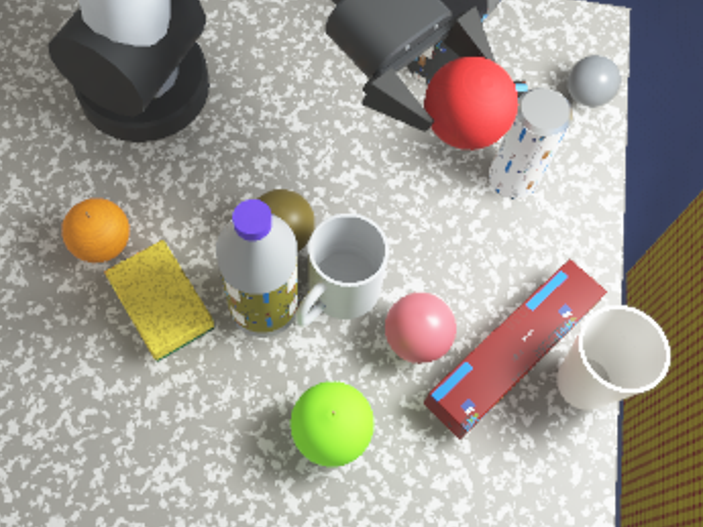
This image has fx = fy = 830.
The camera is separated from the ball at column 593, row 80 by 88.1cm.
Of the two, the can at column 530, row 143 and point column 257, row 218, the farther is the can at column 530, row 143.
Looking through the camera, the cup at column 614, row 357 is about 78.1cm away.
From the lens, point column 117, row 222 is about 78.9cm away.
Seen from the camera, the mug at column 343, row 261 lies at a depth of 83.4cm.
